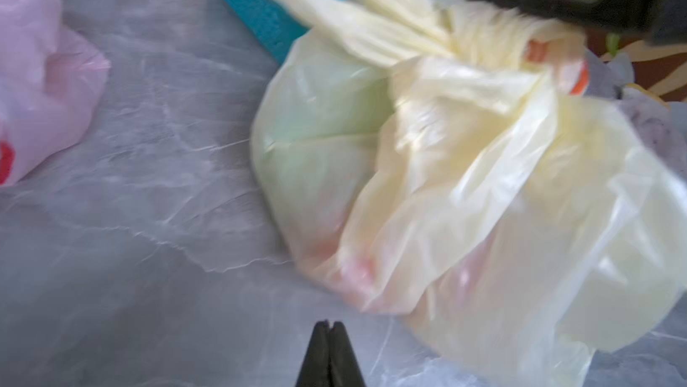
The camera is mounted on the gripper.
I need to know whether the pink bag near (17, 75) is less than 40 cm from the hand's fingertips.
Yes
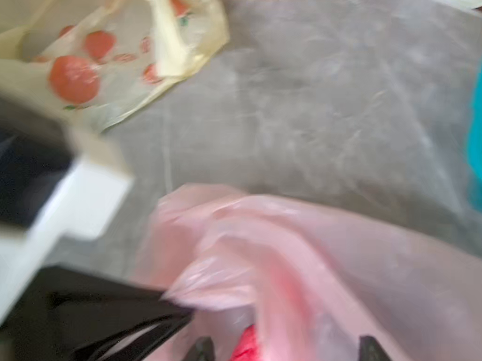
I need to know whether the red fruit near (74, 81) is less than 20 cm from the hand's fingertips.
No
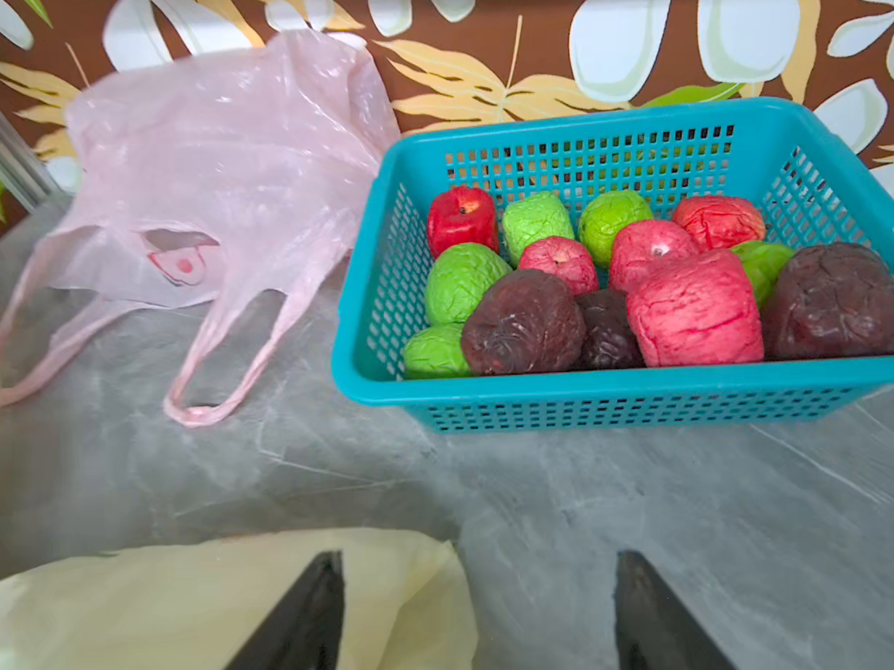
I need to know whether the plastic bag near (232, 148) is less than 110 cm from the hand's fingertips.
Yes
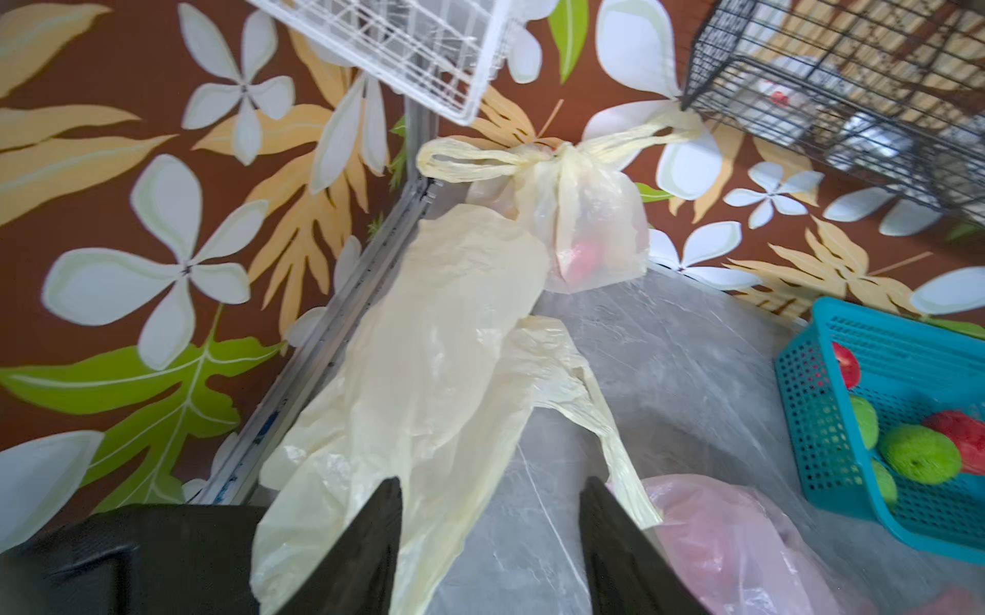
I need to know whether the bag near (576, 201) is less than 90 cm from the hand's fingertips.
Yes
